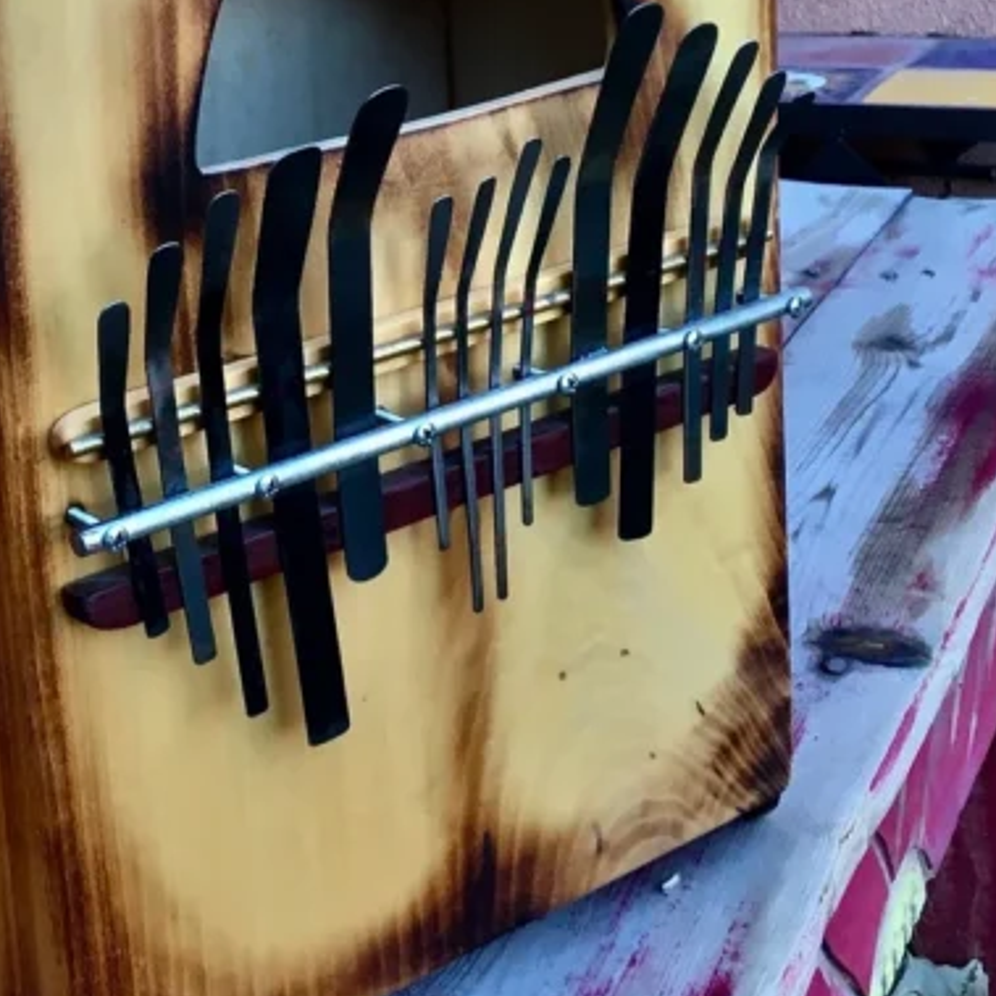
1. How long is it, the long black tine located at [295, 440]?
13.6 centimeters
